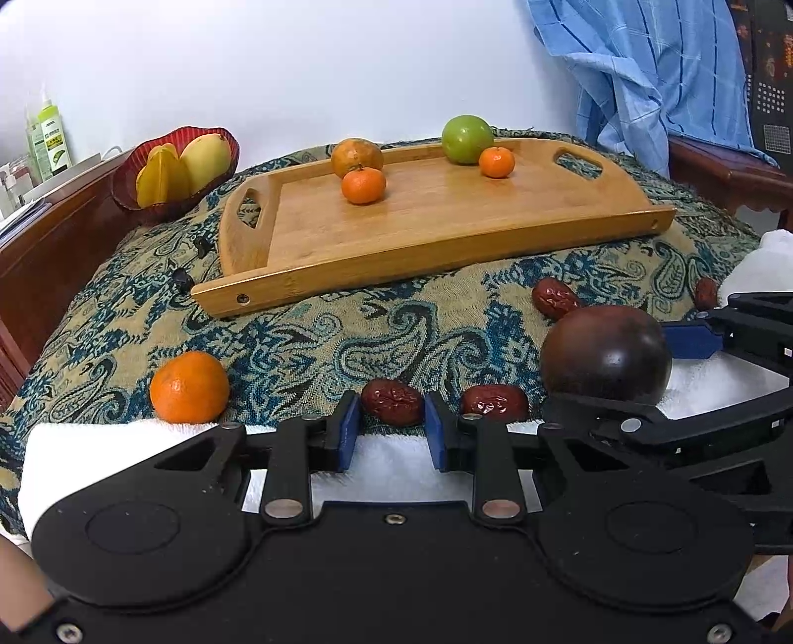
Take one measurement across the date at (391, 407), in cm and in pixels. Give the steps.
Actual size ≈ 2.0 cm
Edges: (388, 424), (397, 380)
Size in pixels = √((397 − 388)² + (424 − 380)²) = 45 px
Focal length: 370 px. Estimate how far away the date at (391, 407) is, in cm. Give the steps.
Distance from the camera = focal length × actual size / size in pixels = 370 × 2.0 / 45 = 16.4 cm
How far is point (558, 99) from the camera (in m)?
0.722
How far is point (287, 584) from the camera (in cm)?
4.2
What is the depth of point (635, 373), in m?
0.127
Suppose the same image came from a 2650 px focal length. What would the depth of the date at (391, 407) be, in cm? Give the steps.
Distance from the camera = focal length × actual size / size in pixels = 2650 × 2.0 / 45 = 117.8 cm
